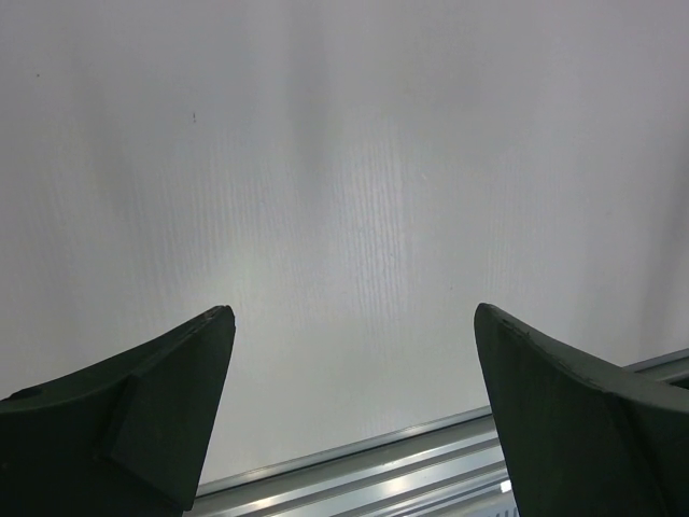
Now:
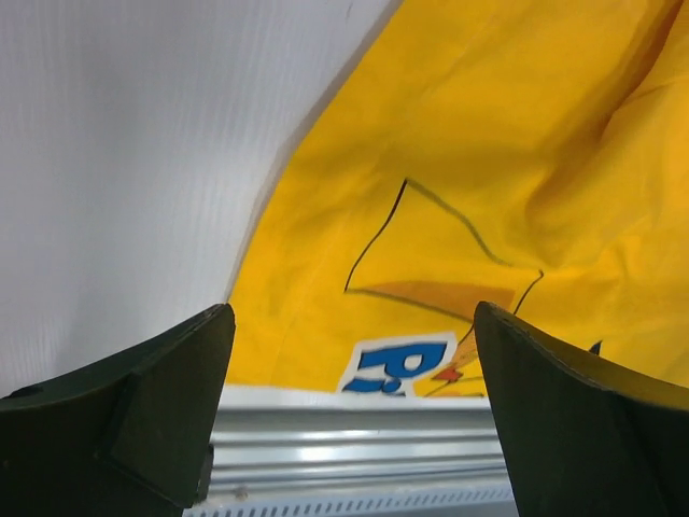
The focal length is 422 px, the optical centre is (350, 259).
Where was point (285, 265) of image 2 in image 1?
hidden
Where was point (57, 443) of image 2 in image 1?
on the gripper
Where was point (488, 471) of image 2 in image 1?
hidden
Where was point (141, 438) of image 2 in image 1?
on the gripper
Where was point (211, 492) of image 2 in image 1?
out of view
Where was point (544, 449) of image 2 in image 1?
on the gripper
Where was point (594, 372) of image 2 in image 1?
on the gripper
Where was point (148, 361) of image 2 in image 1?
on the gripper
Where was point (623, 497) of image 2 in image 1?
on the gripper
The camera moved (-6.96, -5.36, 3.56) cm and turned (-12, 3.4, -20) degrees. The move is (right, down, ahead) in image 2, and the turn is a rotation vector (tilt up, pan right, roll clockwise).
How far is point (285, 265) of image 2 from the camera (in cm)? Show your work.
Match in image 1: hidden, so can't triangulate
Depth ~ 26.0 cm
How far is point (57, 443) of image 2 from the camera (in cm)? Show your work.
Match in image 1: it moves with the camera, so can't triangulate
Depth ~ 6.2 cm
